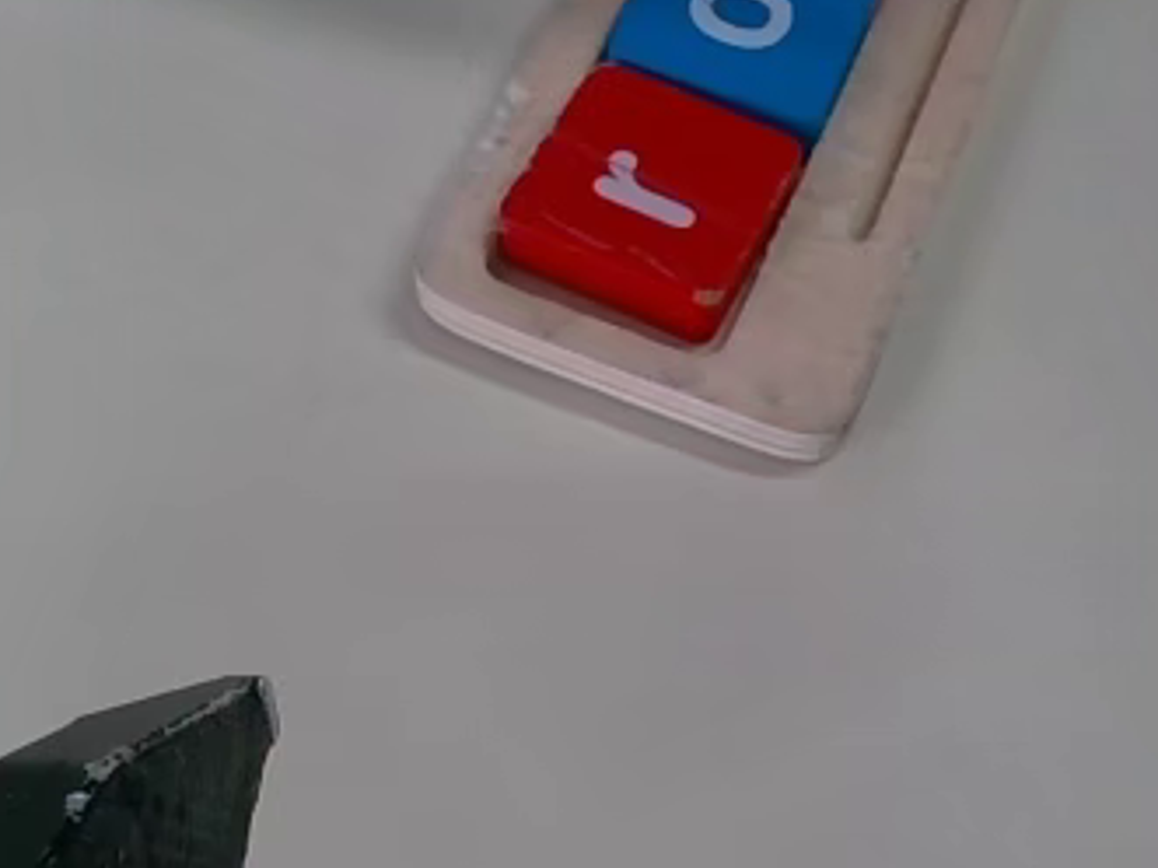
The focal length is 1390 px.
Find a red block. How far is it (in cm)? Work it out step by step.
Pixel: (648, 201)
Opposite edges: (545, 145), (761, 253)
Size in pixels = sqrt((761 - 545)^2 + (253 - 145)^2) = 241 px
Physical size ≈ 3.0 cm
Depth = focal length * physical size / size in pixels = 1390 * 3.0 / 241 = 17.3 cm
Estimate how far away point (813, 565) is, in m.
0.16
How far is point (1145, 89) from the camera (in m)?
0.19
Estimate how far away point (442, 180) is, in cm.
17.5
